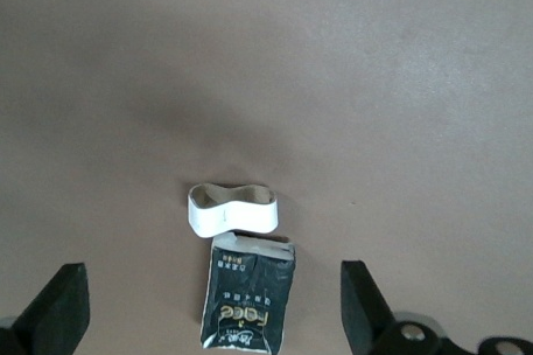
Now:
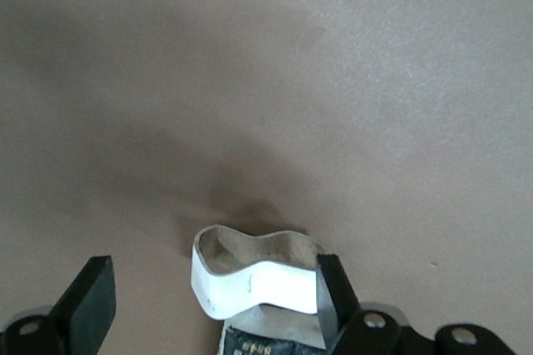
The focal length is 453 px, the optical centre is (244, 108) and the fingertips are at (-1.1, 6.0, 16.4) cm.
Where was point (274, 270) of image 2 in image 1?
[241, 206]
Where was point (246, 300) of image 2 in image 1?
[224, 227]
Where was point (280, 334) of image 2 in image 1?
[247, 250]
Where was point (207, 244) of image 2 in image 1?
[198, 195]
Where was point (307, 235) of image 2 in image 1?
[265, 187]
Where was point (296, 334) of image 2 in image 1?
[258, 250]
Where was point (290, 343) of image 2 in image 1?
[254, 255]
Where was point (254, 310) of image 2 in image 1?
[230, 235]
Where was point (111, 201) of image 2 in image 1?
[133, 170]
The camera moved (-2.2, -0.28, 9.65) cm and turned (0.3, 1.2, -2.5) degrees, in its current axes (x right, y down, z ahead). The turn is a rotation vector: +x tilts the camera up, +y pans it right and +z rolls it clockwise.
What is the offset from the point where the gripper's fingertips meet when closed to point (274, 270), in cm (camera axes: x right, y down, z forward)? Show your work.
Match in image 1: (241, 206)
Lens distortion: small
Without the rotation = (241, 206) rotated by (-0.3, -1.2, 2.5) degrees = (227, 208)
Disparity in y = 208 - 270 = -62 px
Pixels from centre = 208 - 108 = 100 px
Depth = (focal length * move down - pixels from centre * move ahead) / disparity = (453 * (-0.28) - 100 * 9.65) / (-62) = (-126.84 - 965) / (-62) = -1091.84 / (-62) = 17.6 cm
Right of the camera = (x - centre x) * depth / focal length = (274 - 244) * 17.6 / 453 = 1.2 cm
Down from the camera = (y - centre y) * depth / focal length = (270 - 108) * 17.6 / 453 = 6.3 cm
Offset = (right, down, depth) - fingertips = (1.2, 6.3, 17.6) - (-1.1, 6.0, 16.4) = (2.3, 0.3, 1.2) cm
Would the fingertips close on that exact spot? maybe
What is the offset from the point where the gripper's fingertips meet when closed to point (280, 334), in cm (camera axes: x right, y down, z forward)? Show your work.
Match in image 1: (247, 250)
Lens distortion: small
Without the rotation = (247, 250) rotated by (-0.3, -1.2, 2.5) degrees = (231, 252)
Disparity in y = 252 - 334 = -82 px
Pixels from centre = 252 - 108 = 144 px
Depth = (focal length * move down - pixels from centre * move ahead) / disparity = (453 * (-0.28) - 144 * 9.65) / (-82) = (-126.84 - 1389.6) / (-82) = -1516.44 / (-82) = 18.5 cm
Right of the camera = (x - centre x) * depth / focal length = (280 - 244) * 18.5 / 453 = 1.5 cm
Down from the camera = (y - centre y) * depth / focal length = (334 - 108) * 18.5 / 453 = 9.2 cm
Offset = (right, down, depth) - fingertips = (1.5, 9.2, 18.5) - (-1.1, 6.0, 16.4) = (2.6, 3.2, 2.1) cm
Would the fingertips close on that exact spot? no
